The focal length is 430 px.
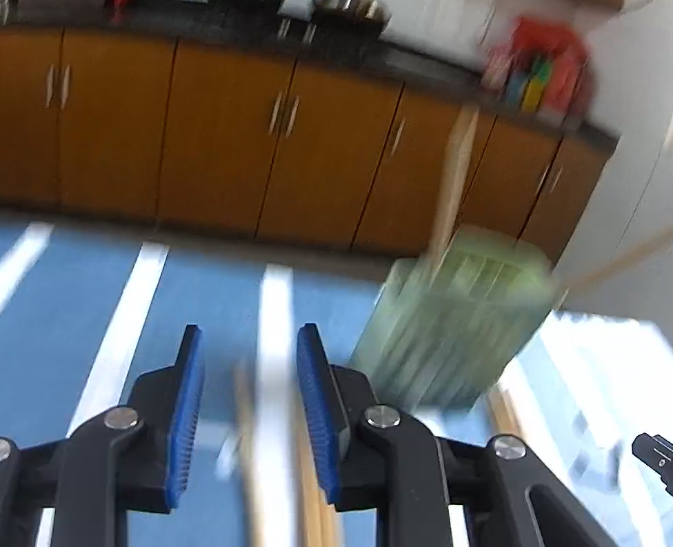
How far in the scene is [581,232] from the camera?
6.199 feet

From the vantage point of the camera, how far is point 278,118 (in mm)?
1320

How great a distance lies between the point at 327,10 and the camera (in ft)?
4.374

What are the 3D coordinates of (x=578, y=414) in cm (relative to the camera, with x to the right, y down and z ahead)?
(29.2, 16.8, 42.3)

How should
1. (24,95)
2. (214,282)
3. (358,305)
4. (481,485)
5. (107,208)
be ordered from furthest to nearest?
(107,208) → (24,95) → (358,305) → (214,282) → (481,485)

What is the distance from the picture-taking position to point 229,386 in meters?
0.324

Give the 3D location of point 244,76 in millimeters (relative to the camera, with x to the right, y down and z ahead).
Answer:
(-274, -621, 1208)

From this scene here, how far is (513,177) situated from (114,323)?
5.534ft

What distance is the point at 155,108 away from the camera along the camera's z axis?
1.199 meters

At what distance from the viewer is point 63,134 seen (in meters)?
1.163

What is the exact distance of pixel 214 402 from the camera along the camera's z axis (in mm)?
306

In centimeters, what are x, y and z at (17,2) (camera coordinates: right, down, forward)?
(-134.4, -118.9, 116.7)

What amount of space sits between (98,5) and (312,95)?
3.336 ft

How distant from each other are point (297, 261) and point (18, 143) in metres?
1.151

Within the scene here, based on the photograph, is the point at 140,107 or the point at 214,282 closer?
the point at 214,282

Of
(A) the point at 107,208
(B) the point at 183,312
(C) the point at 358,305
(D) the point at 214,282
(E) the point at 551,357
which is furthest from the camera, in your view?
(A) the point at 107,208

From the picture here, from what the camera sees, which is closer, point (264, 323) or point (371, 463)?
point (371, 463)

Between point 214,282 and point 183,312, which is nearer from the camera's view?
point 183,312

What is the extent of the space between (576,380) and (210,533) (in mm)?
461

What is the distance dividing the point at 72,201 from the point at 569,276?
2.286 m

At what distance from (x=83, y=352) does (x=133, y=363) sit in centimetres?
4.3

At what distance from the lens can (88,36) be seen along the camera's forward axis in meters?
0.993

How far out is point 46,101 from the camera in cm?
107.4
